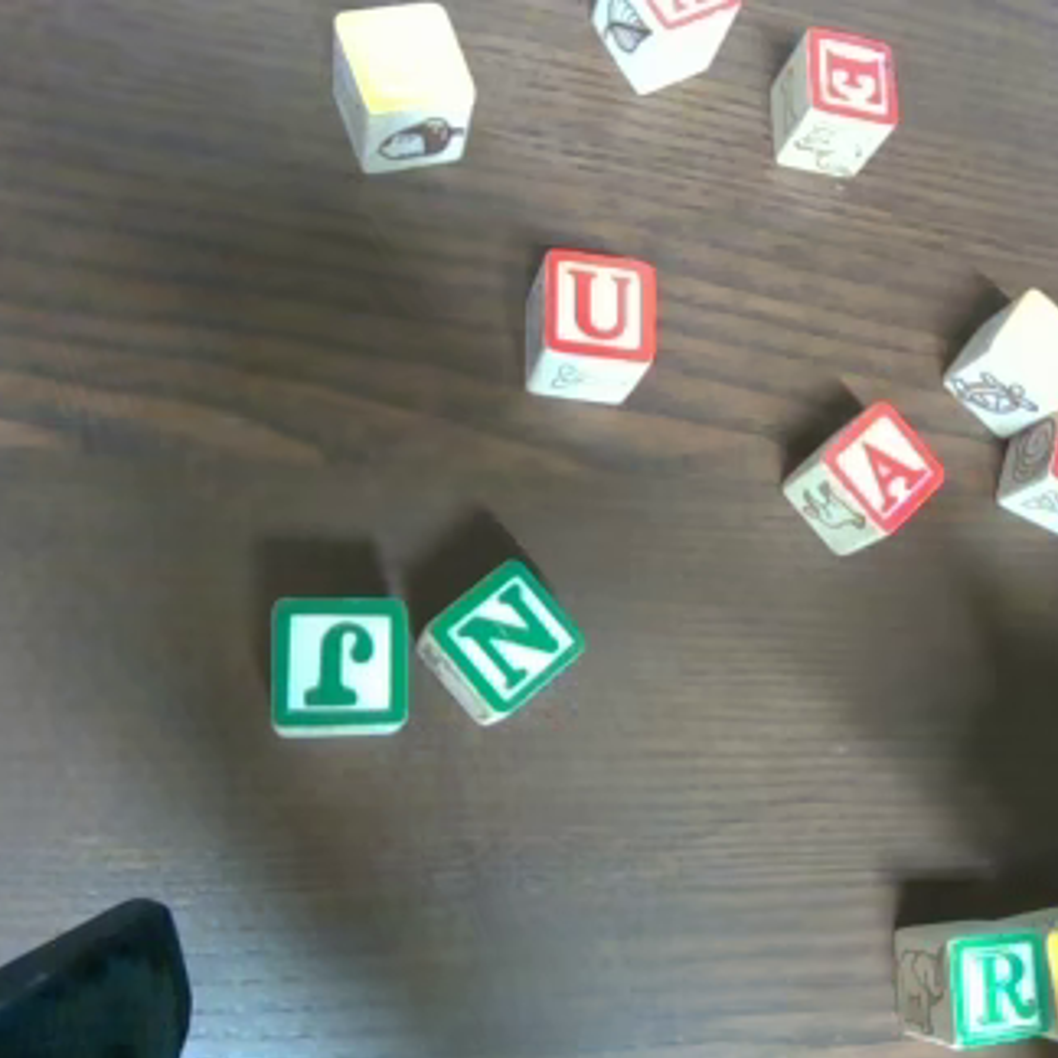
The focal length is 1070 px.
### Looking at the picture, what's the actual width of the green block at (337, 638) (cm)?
3.0 cm

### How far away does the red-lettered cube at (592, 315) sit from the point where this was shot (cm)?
28.6 cm

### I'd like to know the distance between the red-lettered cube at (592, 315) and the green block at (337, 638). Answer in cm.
10.9 cm

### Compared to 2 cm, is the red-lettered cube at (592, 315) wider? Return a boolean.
True

